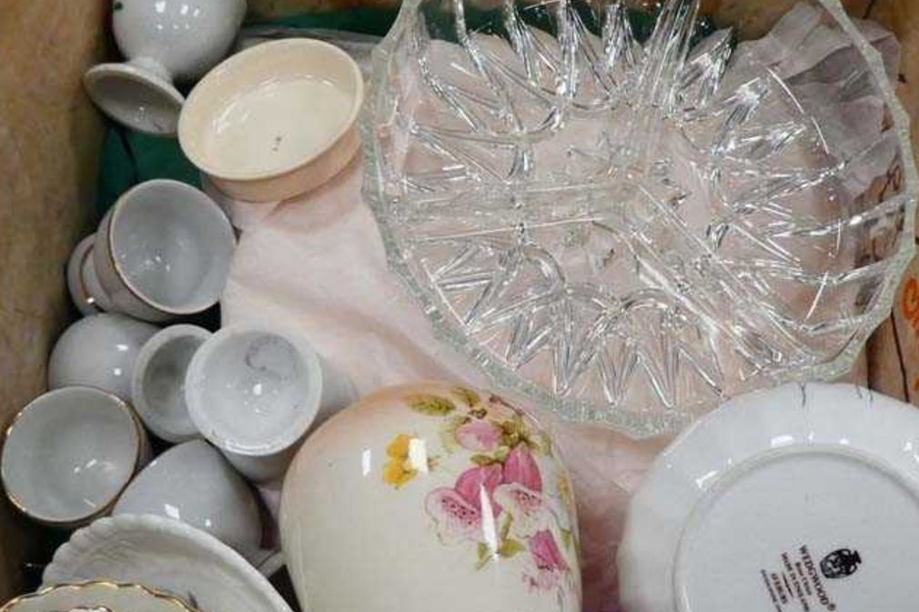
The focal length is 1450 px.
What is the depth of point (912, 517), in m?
0.472
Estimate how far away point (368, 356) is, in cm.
57.7
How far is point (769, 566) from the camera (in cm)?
47.3
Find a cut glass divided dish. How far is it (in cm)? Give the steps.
Pixel: (636, 165)
Endpoints: (389, 34), (887, 301)
Size in pixels = √((887 − 389)² + (301 − 34)²) = 565 px
True size ≈ 22.8 cm
Depth = focal length × true size ÷ size in pixels = 1450 × 22.8 ÷ 565 = 58.5 cm
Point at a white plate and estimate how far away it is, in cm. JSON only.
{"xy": [817, 576], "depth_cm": 47.2}
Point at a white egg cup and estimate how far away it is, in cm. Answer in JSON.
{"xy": [164, 32], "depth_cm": 60.6}
